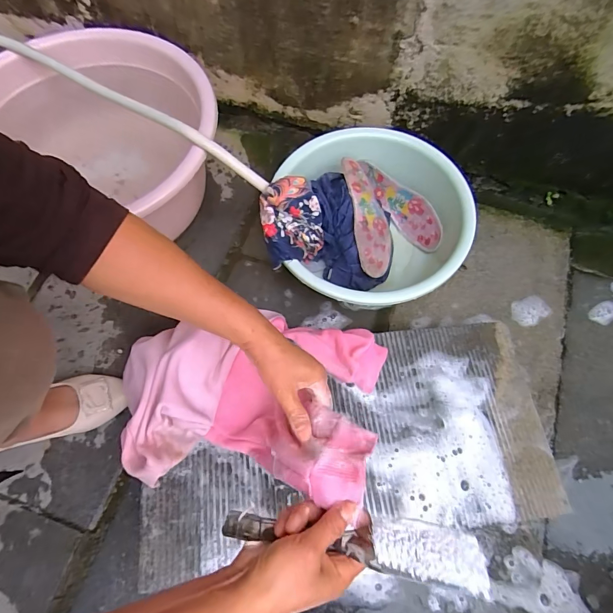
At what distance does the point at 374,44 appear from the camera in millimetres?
651

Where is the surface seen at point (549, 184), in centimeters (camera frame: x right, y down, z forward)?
(51.6, -25.8, 78.8)

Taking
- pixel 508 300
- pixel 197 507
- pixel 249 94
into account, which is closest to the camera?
pixel 197 507

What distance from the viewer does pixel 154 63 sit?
0.712m

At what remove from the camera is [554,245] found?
76.7 centimetres

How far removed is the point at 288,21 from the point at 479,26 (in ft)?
1.054

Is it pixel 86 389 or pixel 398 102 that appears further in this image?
pixel 398 102

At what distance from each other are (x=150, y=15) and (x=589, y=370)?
1080 mm

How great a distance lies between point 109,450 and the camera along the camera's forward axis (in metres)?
0.606

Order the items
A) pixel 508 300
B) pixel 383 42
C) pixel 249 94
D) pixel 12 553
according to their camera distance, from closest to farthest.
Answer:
pixel 12 553 → pixel 383 42 → pixel 508 300 → pixel 249 94

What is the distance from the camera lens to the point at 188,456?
1.699ft

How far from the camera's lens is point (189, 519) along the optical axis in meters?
0.485

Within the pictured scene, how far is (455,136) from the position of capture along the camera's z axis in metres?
0.758

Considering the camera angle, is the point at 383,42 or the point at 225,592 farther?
the point at 383,42

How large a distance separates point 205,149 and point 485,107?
51.8cm

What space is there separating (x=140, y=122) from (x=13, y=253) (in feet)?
1.815

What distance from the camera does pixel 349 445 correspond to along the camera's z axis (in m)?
0.374

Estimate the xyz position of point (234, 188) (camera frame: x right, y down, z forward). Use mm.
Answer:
(-159, -259, 817)

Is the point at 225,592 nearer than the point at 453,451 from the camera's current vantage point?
Yes

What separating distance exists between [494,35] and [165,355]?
707 mm

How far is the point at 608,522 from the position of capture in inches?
22.63

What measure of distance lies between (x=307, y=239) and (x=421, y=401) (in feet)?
1.062

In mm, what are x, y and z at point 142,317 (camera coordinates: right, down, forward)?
(-305, 21, 694)
